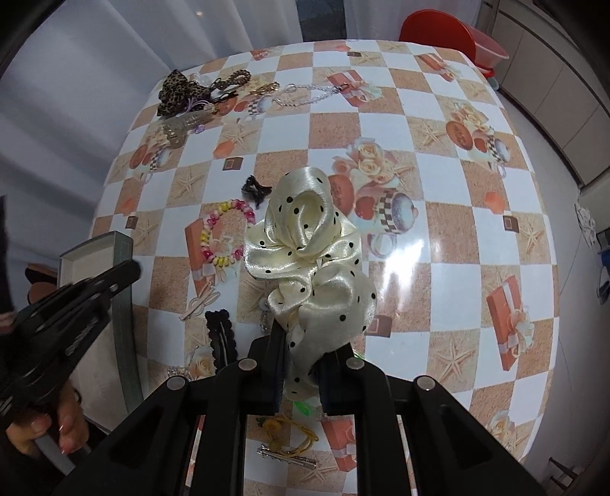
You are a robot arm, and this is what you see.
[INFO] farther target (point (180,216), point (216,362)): point (180,216)
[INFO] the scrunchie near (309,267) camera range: 0.102m
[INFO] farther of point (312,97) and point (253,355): point (312,97)
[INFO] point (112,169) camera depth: 0.325m
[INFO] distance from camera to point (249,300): 0.228m
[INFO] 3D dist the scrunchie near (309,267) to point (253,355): 0.044m
